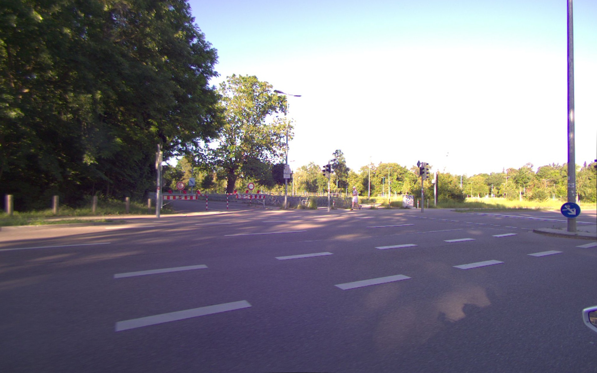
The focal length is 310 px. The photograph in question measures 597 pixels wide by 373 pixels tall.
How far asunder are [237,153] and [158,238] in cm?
5293

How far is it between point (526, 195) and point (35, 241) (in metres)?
61.6

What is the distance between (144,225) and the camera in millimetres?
10581

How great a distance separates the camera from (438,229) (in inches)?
468

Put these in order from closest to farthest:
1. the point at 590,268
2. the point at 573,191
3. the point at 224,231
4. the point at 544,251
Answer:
the point at 590,268 < the point at 544,251 < the point at 224,231 < the point at 573,191

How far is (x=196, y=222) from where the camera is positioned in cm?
1193

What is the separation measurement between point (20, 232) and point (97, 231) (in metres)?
1.79

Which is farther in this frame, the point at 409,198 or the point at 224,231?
the point at 409,198

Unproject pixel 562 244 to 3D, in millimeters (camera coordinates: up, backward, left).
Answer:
(-1587, -9089, -7765)

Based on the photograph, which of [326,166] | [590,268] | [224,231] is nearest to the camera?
[590,268]

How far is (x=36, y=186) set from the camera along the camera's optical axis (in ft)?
53.5

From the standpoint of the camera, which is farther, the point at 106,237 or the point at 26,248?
the point at 106,237

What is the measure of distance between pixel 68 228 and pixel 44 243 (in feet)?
8.83

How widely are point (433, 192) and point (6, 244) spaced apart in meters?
33.8

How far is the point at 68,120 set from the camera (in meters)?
13.8

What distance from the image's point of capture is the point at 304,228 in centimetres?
1108

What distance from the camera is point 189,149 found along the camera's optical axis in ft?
88.8

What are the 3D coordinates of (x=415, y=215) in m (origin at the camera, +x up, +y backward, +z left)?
(-1.50, -17.62, -6.59)

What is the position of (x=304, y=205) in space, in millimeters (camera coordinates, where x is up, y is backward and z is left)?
(-1323, -24367, -305)

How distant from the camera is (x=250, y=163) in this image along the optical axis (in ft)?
195

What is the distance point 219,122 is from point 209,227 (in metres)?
18.6

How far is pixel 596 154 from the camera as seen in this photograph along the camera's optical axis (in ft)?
46.3

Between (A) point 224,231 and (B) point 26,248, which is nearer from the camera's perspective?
(B) point 26,248
